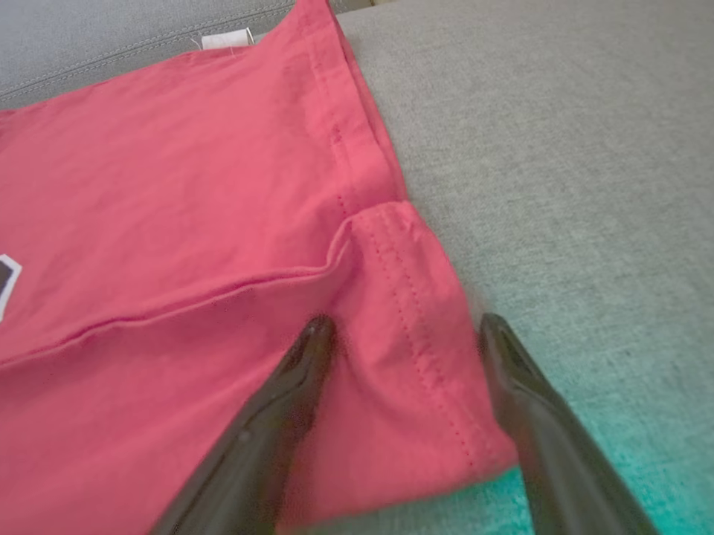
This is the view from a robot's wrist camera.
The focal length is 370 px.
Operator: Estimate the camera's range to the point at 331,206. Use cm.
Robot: 11.8 cm
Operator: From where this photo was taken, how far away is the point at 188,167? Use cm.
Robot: 15.6 cm
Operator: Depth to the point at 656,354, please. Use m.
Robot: 0.085 m
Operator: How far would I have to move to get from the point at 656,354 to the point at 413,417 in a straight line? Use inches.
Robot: 2.6 in
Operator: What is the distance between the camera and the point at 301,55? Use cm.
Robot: 18.8 cm
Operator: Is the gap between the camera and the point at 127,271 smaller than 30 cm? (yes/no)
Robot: Yes
